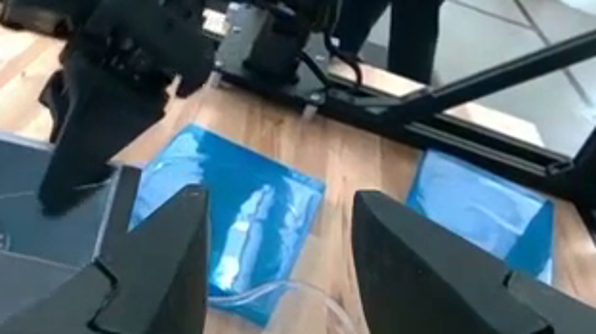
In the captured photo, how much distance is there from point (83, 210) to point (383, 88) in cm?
51.7

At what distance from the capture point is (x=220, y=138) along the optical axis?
21.90 inches

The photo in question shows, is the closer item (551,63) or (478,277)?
(478,277)

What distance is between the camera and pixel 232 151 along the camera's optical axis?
546mm

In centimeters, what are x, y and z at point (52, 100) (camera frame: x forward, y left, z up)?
(37.4, 15.4, 4.2)

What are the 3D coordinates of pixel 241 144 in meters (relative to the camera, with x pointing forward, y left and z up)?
(0.586, 0.055, 0.022)

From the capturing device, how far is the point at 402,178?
637 millimetres

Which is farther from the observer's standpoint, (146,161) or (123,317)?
(146,161)

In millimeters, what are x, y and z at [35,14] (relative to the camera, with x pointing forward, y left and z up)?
(341, 153, 89)

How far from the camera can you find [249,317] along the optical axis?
1.359 feet

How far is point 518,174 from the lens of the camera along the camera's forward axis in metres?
0.707

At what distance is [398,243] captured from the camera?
8.7 centimetres

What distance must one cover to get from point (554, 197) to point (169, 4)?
52.3 cm

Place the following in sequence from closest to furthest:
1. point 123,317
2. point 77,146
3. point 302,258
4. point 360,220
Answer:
1. point 123,317
2. point 360,220
3. point 77,146
4. point 302,258

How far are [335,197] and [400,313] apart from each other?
0.481 metres

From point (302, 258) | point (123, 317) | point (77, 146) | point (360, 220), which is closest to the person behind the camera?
point (123, 317)

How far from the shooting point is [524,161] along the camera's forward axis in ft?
2.384

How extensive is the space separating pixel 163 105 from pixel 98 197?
0.063 metres

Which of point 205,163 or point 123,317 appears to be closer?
point 123,317

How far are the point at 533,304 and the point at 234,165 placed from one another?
0.469 meters

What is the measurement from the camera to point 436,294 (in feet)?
0.256

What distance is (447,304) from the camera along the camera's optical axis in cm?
7.5

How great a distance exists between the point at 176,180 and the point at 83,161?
0.159 m
